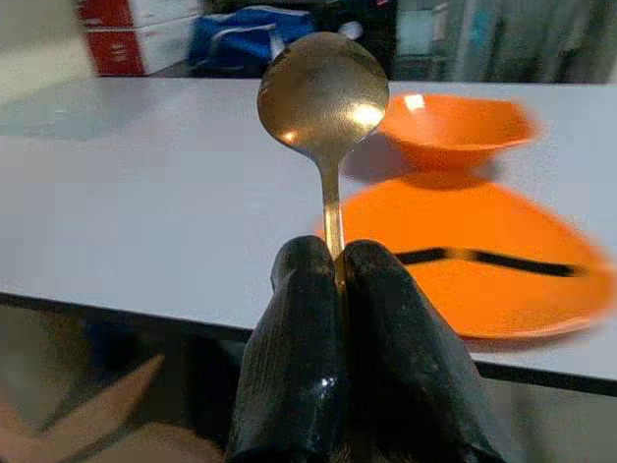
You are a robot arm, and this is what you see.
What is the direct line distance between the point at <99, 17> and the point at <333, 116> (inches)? roughly 39.7 inches
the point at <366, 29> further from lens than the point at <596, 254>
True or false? true
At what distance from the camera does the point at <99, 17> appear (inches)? roughly 34.8 inches
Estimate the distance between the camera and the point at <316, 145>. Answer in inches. roughly 4.7 inches
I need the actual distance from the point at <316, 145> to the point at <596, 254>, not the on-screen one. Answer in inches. roughly 11.4 inches
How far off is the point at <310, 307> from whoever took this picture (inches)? roughly 2.6 inches
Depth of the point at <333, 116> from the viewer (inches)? roughly 4.6 inches
